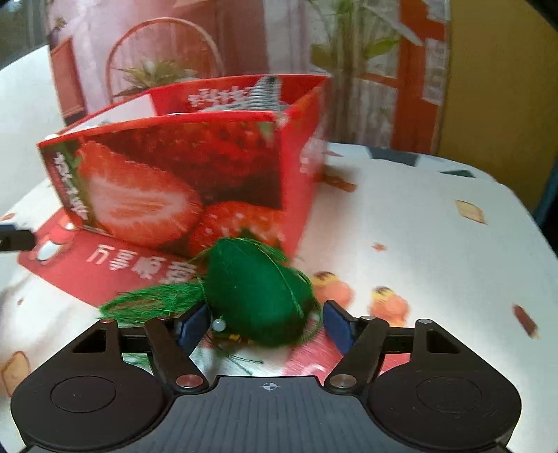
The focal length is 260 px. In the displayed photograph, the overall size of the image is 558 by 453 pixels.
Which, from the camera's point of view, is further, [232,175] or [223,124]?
[232,175]

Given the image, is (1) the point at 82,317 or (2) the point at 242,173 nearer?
(2) the point at 242,173

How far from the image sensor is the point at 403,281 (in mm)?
194

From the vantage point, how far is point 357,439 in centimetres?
3.8

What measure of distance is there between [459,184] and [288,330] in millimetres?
360

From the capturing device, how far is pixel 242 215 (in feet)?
0.557

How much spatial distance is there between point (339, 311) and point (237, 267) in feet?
0.184

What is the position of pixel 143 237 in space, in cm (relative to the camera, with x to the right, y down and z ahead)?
(-11.8, -0.6, 22.9)

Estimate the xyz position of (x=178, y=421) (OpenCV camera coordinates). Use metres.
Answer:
(-0.019, 0.037, 0.042)

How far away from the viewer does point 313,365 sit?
0.151 meters

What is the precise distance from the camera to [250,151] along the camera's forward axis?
0.446 ft

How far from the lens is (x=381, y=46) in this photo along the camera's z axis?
380 mm

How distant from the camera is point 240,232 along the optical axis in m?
0.182

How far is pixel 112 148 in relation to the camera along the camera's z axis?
0.166 meters

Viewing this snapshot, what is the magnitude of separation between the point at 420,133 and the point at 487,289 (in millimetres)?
437

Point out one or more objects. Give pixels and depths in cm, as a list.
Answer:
- tablecloth (418, 244): 22.5 cm
- green stuffed pouch (255, 289): 13.1 cm
- green tassel (150, 302): 16.7 cm
- red strawberry box (174, 174): 16.4 cm

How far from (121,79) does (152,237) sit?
67.6cm

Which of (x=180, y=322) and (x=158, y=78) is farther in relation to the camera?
(x=158, y=78)
